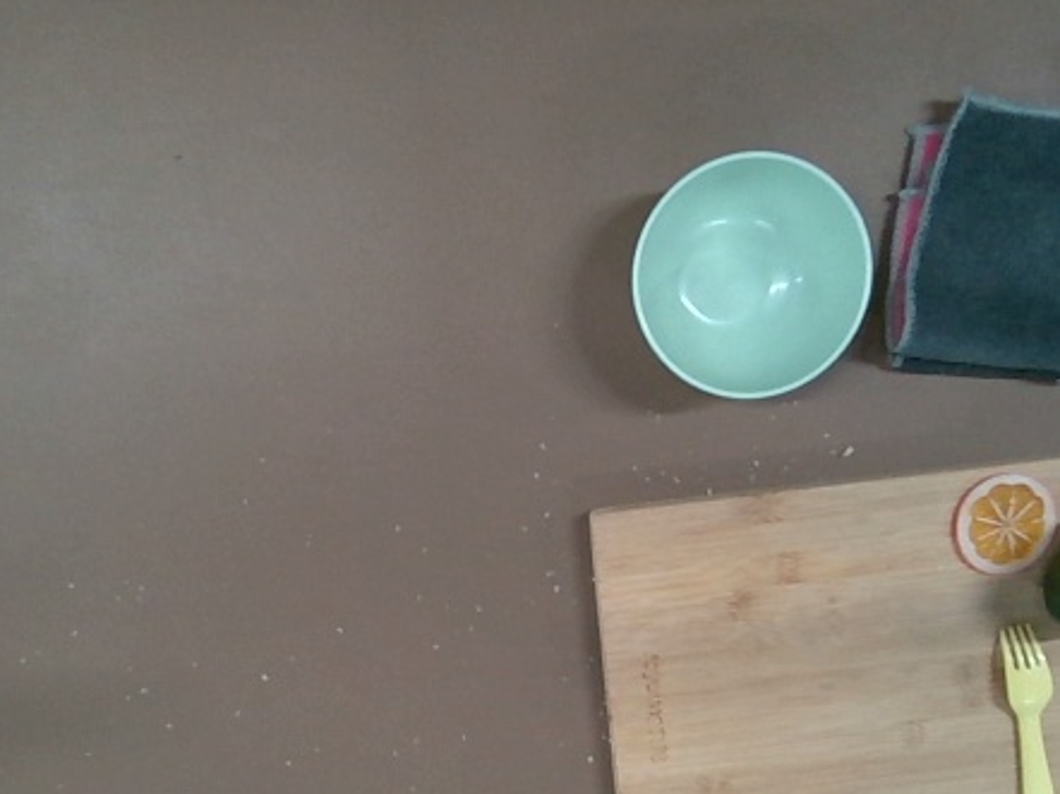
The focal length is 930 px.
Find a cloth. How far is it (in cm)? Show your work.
Pixel: (1008, 217)
Opposite edges: (990, 376), (1024, 109)
Apparent span = √((1024 - 990)² + (376 - 109)²) = 269 px
Physical span ≈ 13.9 cm
Depth = focal length × physical span / apparent span = 930 × 13.9 / 269 = 48.1 cm
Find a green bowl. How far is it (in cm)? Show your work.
Pixel: (751, 265)
Opposite edges: (753, 152), (753, 397)
Apparent span = 397 - 152 = 245 px
Physical span ≈ 11.9 cm
Depth = focal length × physical span / apparent span = 930 × 11.9 / 245 = 45.2 cm
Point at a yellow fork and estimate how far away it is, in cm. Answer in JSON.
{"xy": [1030, 682], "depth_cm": 53.1}
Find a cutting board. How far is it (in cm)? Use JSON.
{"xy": [804, 684], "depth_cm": 54.2}
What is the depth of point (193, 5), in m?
0.485
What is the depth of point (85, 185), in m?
0.503
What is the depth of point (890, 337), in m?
0.501
